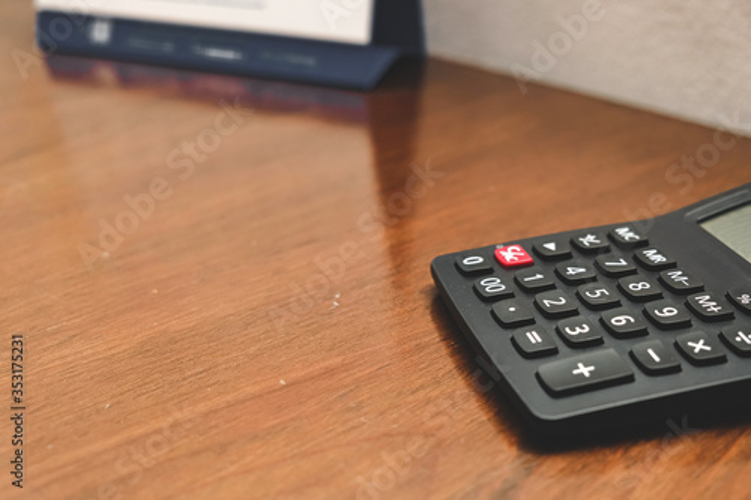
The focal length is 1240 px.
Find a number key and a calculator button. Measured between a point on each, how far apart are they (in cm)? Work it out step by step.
Number key: at (579, 332), depth: about 35.2 cm
Calculator button: at (585, 373), depth: about 33.8 cm
Difference across the image: about 1.0 cm
Depth difference = 35.2 - 33.8 = 1.4 cm
Distance = sqrt(difference across the image^2 + depth difference^2) = sqrt(1.0^2 + 1.4^2) = 1.7 cm
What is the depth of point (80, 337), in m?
0.387
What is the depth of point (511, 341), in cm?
35.5
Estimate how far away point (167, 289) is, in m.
0.413
